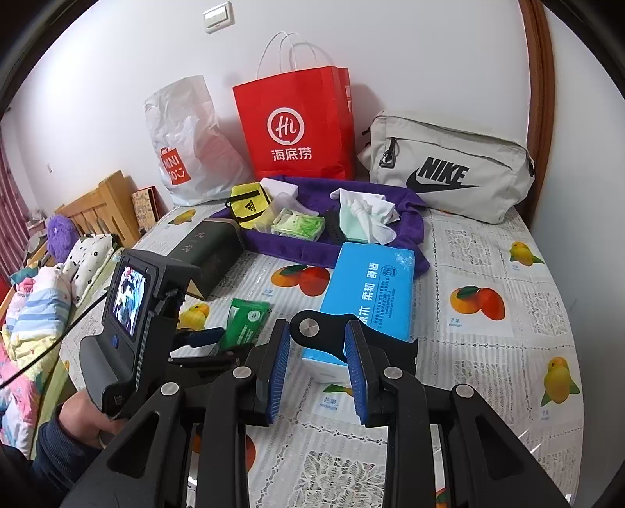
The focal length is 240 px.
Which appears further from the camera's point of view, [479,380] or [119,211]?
[119,211]

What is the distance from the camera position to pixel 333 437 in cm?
17.7

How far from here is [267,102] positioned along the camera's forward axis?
1.330 feet

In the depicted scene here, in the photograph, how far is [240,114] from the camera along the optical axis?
1.451ft

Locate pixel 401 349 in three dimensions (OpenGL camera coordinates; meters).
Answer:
(0.047, -0.047, -0.123)

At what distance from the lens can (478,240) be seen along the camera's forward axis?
0.341 meters

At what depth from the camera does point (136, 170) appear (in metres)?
0.736

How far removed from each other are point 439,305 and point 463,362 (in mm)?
80

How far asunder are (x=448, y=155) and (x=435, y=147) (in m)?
0.029

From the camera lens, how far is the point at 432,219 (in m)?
0.396

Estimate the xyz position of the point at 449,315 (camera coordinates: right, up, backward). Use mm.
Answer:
(158, -60, -255)

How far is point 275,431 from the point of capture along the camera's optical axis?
0.187 m

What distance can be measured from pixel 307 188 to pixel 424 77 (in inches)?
15.46

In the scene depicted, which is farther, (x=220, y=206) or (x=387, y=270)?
(x=220, y=206)

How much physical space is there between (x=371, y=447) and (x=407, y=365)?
115 mm

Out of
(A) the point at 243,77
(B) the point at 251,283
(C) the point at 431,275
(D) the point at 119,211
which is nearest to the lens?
(C) the point at 431,275

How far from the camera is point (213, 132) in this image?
46.5 cm

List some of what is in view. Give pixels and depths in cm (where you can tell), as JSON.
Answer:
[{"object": "wooden bed", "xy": [104, 203]}, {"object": "fruit-print table", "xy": [488, 352], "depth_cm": 20.9}]
